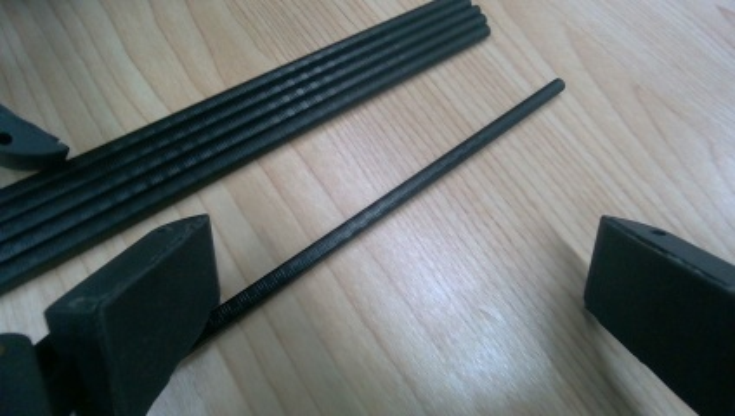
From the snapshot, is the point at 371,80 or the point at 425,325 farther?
the point at 371,80

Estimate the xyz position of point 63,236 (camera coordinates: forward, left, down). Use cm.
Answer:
(9.8, 7.9, 0.8)

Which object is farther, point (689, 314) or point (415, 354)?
point (415, 354)

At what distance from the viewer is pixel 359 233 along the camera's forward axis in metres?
0.10

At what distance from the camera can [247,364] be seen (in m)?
0.09

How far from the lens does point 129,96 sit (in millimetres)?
122

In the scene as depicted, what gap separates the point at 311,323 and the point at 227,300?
22 millimetres

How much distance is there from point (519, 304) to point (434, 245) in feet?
0.08

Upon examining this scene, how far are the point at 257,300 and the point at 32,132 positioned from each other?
2.72 inches

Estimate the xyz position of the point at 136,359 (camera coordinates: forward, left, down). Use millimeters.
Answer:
(57, 35, 23)

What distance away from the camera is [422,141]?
0.11m

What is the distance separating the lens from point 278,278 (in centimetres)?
9.6

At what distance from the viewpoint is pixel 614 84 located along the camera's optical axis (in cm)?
12.2

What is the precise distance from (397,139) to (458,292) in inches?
1.89

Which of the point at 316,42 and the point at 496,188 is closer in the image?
the point at 496,188

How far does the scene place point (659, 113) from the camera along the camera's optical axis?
0.12m

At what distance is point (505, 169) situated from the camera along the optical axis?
0.11 meters
